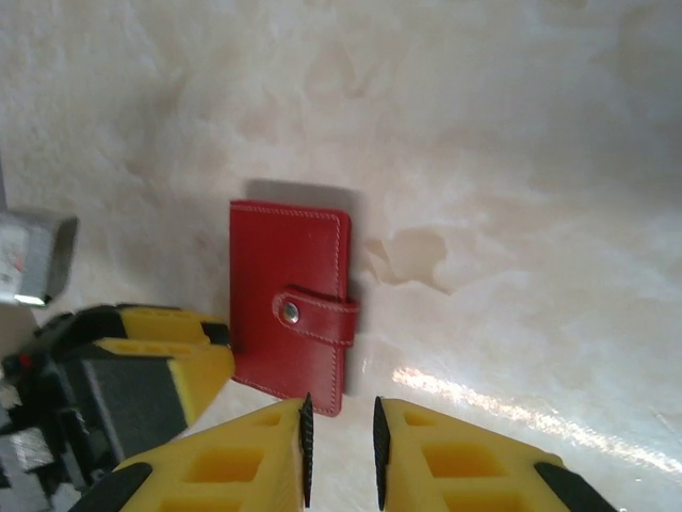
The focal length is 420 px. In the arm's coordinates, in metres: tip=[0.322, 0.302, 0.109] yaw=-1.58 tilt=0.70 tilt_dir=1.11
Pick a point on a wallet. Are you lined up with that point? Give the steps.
Wallet: at (292, 312)
Where the gripper would land, going straight down: (487, 316)
Offset right in the image ≈ -0.086 m
Offset up in the image ≈ -0.008 m
Image right, in the arm's axes = (cos(yaw), sin(yaw)) = (cos(-1.58), sin(-1.58)) = (-0.009, -1.000)
Image up, in the arm's axes = (-sin(yaw), cos(yaw)) = (1.000, -0.009)
Move = offset right × image right + offset up × image up = -0.086 × (-0.009, -1.000) + (-0.008) × (1.000, -0.009) = (-0.007, 0.086) m
Goal = tip + move = (0.322, 0.302) + (-0.007, 0.086) = (0.315, 0.388) m
Distance to move = √((-0.007)² + 0.086²) = 0.086 m
Lined up (within 0.02 m)? 0.086 ≥ 0.02, so no
